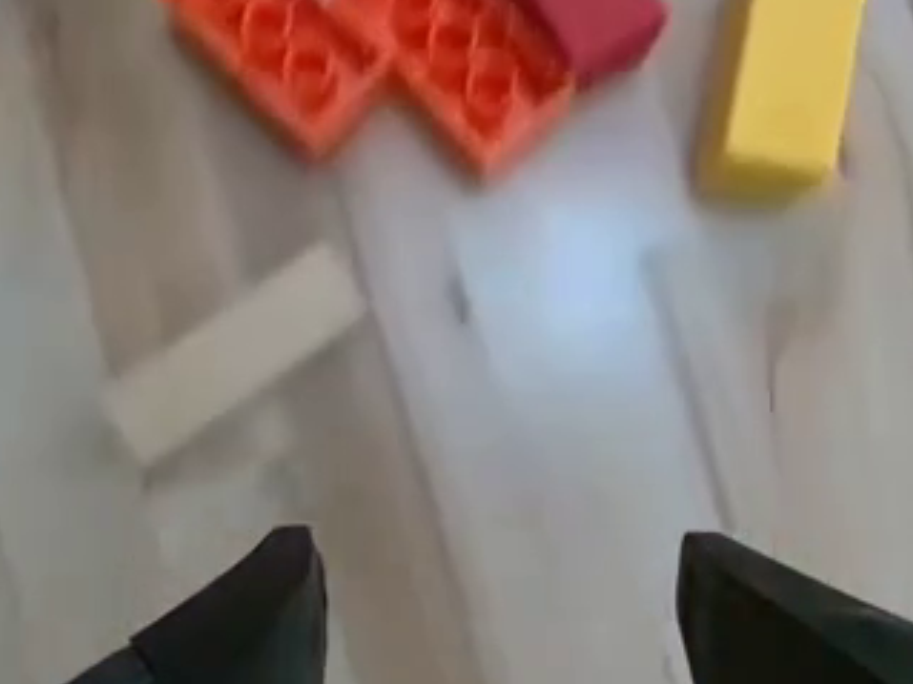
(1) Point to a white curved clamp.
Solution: I can't answer that: there isn't a white curved clamp in the photo.
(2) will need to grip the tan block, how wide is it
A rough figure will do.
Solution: 24 mm
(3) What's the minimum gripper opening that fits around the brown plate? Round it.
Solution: I don't see any brown plate in this image.
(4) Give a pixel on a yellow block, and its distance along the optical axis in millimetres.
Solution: <788, 61>, 241 mm
